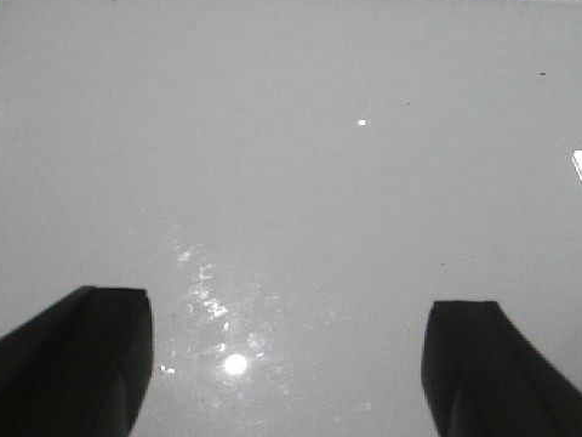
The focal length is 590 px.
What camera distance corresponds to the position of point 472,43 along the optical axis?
67.2 cm

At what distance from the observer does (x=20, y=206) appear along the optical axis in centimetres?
47.8

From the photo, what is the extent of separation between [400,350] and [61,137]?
35.2 centimetres

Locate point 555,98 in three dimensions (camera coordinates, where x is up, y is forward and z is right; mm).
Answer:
(121, 601, 268)

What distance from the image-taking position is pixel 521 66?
64.0cm

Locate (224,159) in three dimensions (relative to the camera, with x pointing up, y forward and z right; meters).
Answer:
(0.052, 0.524, -0.058)

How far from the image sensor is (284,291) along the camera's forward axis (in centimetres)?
42.7

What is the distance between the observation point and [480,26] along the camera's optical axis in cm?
69.8

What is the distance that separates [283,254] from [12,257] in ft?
0.651

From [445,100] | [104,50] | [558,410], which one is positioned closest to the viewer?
[558,410]

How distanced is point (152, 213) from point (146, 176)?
0.147 feet

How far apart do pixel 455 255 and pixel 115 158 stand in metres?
0.297

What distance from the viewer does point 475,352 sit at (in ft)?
0.311

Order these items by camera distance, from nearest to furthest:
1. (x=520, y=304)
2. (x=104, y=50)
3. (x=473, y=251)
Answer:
1. (x=520, y=304)
2. (x=473, y=251)
3. (x=104, y=50)

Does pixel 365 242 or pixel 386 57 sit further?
pixel 386 57

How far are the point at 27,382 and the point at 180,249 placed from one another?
0.372 m

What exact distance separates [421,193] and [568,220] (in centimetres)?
11.7

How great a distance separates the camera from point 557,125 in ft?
1.866

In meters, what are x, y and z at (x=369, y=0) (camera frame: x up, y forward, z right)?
(0.272, 0.737, 0.098)

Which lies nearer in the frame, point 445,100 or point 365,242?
point 365,242

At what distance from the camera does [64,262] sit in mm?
440

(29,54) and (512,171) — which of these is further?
(29,54)

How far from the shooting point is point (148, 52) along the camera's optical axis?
640 millimetres
